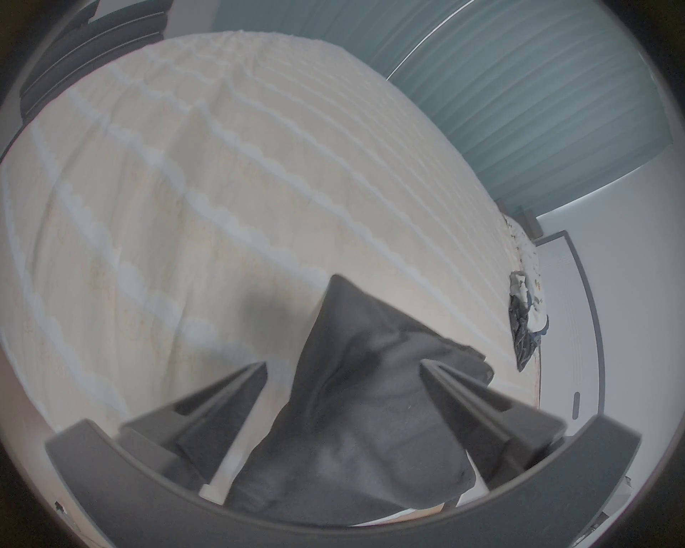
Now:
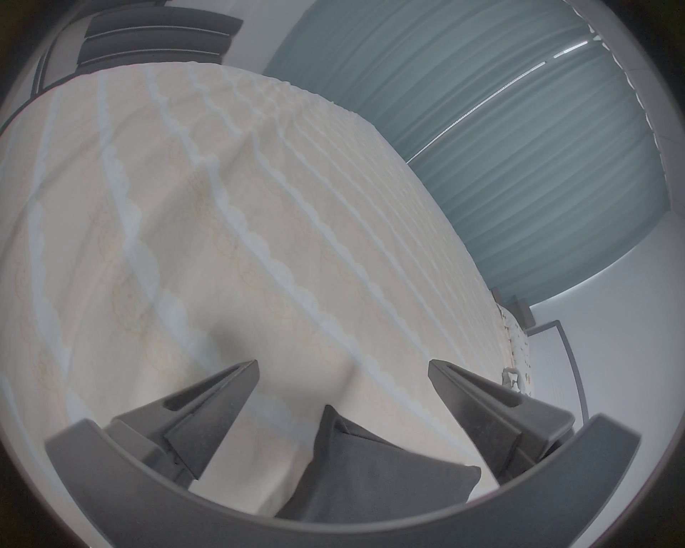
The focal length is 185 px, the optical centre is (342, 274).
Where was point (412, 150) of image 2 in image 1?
[391, 64]
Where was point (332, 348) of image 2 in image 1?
[327, 217]
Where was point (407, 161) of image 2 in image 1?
[387, 76]
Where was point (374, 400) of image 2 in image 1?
[371, 259]
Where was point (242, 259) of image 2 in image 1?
[244, 163]
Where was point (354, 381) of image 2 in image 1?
[350, 242]
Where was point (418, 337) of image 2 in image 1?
[408, 218]
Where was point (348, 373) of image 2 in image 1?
[344, 235]
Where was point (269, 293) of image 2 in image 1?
[269, 181]
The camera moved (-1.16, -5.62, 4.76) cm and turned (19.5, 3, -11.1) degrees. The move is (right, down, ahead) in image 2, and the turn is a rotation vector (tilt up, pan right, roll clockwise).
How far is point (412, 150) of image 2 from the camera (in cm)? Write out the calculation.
In image 1: (391, 64)
Lens distortion: too large to triangulate
Depth by eye: about 114.2 cm
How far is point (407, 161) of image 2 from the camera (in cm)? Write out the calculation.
In image 1: (387, 76)
Lens distortion: too large to triangulate
Depth by eye: about 120.0 cm
